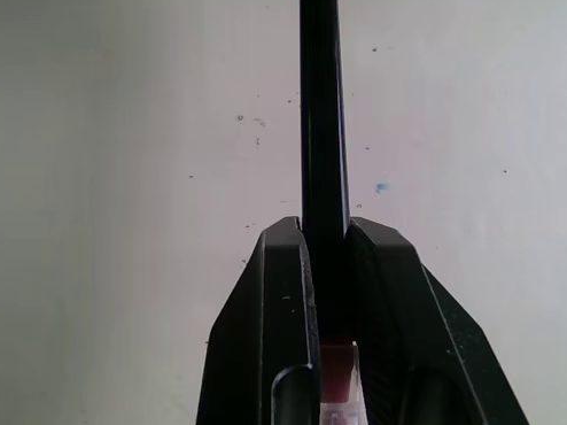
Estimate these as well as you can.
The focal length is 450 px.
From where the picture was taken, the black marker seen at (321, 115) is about ninety-six millimetres away.
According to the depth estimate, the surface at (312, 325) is sixty-five millimetres from the camera.
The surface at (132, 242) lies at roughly one hundred forty-one millimetres from the camera.
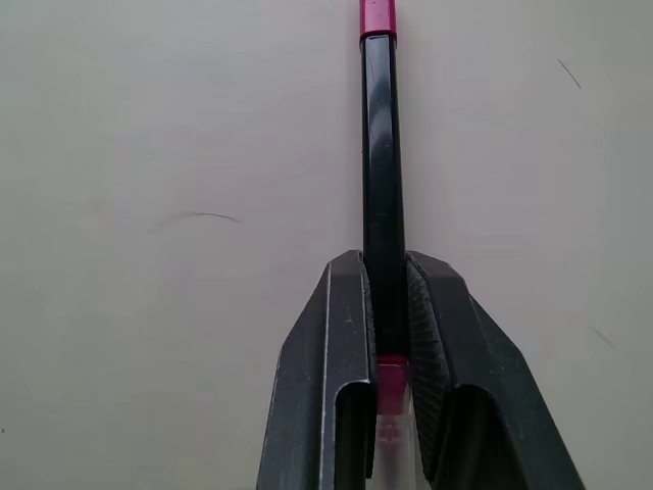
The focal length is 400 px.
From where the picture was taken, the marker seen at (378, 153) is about ninety-nine millimetres away.
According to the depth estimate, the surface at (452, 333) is sixty-six millimetres from the camera.
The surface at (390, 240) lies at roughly ninety-four millimetres from the camera.
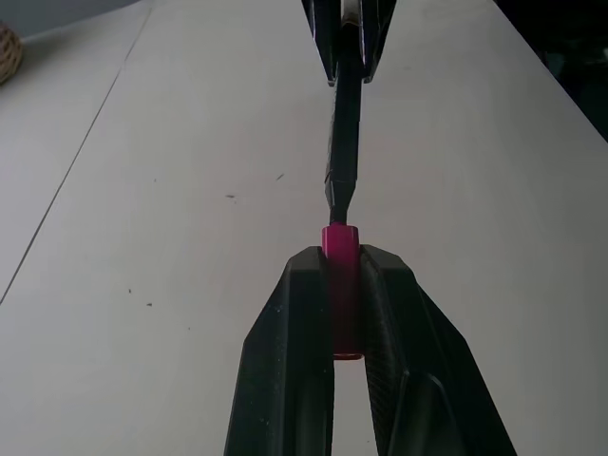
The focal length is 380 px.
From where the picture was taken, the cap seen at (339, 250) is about ninety-four millimetres away.
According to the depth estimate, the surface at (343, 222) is one hundred millimetres from the camera.
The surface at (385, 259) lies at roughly eighty-four millimetres from the camera.
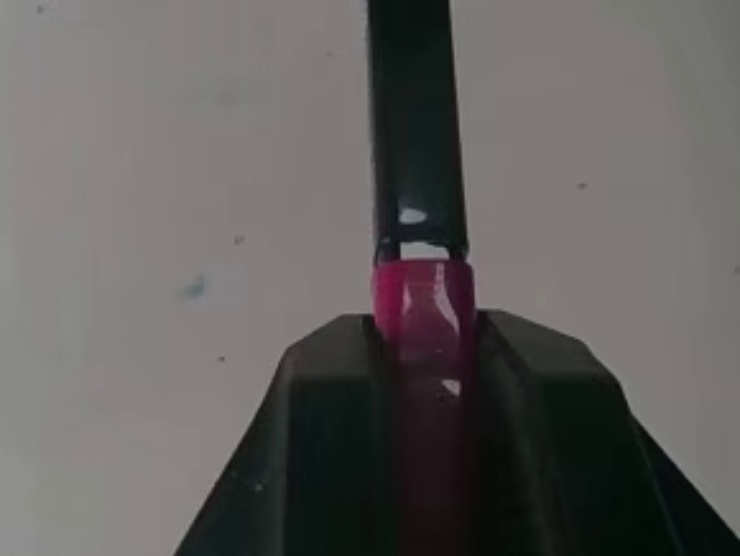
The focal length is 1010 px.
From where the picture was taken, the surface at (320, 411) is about seventy-four millimetres away.
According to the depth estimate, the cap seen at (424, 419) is ninety-one millimetres from the camera.
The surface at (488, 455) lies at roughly eighty-six millimetres from the camera.
